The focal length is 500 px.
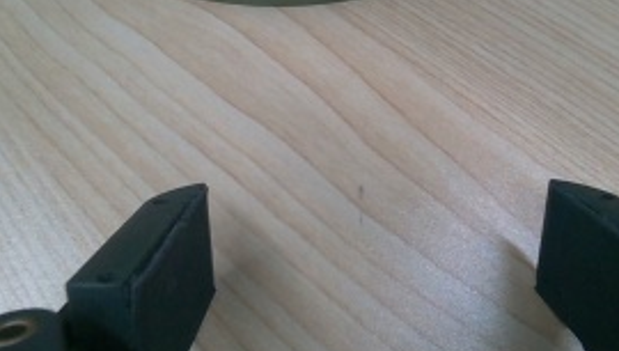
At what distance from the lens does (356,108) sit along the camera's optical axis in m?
0.127

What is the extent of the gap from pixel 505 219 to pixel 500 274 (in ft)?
0.043

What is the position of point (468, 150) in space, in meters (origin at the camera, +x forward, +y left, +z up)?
(0.120, -0.039, 0.006)

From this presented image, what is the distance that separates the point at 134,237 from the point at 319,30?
9.0 cm

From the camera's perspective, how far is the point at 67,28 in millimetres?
147

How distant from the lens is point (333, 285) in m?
0.105

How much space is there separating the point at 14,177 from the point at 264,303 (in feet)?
0.225

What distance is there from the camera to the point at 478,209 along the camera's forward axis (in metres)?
0.112

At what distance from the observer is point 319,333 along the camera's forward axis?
10.0 cm

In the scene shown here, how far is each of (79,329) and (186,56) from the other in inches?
3.66

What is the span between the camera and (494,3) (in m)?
0.145

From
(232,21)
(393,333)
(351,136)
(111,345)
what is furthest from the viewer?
(232,21)

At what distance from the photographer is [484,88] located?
0.129 metres

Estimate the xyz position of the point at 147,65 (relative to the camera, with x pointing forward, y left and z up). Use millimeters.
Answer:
(138, 44, 30)

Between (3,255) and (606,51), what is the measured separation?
16.0 cm

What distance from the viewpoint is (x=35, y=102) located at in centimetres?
13.3

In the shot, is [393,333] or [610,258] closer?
[610,258]

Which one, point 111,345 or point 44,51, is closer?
point 111,345

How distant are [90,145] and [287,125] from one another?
0.160 ft

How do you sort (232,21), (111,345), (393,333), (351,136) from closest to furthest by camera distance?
(111,345) → (393,333) → (351,136) → (232,21)

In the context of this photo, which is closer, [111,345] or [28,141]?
[111,345]

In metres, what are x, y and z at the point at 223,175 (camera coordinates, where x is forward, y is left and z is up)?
(0.119, 0.020, 0.000)

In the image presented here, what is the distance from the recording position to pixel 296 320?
0.102 m
